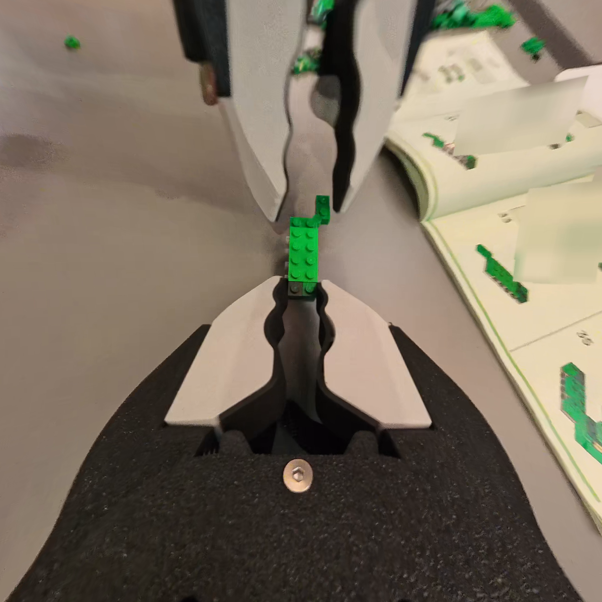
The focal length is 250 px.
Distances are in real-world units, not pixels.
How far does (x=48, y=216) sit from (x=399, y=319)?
0.767 ft

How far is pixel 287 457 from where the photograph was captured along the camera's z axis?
52 millimetres

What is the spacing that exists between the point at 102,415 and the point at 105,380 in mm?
17

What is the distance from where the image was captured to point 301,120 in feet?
0.679

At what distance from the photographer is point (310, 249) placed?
13.9 cm

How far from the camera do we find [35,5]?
22.6 cm

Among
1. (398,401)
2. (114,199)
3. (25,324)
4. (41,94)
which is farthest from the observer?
(41,94)

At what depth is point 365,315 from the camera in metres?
0.099

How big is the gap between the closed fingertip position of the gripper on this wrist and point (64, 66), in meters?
0.271

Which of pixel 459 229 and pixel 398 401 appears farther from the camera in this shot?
pixel 459 229

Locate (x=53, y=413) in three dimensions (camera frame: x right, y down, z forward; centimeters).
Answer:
(-12.5, 5.6, 12.7)

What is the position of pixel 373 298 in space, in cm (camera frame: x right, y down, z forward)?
(4.6, -0.1, 16.2)

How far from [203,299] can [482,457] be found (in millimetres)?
143

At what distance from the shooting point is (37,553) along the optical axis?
4.31 inches

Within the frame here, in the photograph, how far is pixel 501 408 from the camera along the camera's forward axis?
0.147 meters

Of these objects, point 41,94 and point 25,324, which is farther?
point 41,94

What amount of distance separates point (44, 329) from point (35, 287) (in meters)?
0.027

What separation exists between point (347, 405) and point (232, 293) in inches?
4.31

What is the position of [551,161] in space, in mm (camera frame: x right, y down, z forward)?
(184, -102, 185)

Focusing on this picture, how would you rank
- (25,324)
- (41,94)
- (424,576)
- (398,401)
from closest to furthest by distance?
(424,576) < (398,401) < (25,324) < (41,94)

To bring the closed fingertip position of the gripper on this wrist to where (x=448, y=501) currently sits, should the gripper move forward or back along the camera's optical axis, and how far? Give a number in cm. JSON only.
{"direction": "back", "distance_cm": 9.7}

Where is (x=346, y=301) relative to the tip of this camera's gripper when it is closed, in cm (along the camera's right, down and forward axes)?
(1.9, 1.0, -3.6)

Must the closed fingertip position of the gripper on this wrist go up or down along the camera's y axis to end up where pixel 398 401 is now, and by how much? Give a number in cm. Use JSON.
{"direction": "down", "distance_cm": 3.6}

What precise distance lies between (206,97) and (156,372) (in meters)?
0.131

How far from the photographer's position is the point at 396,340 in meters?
0.087

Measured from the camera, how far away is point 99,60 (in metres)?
0.210
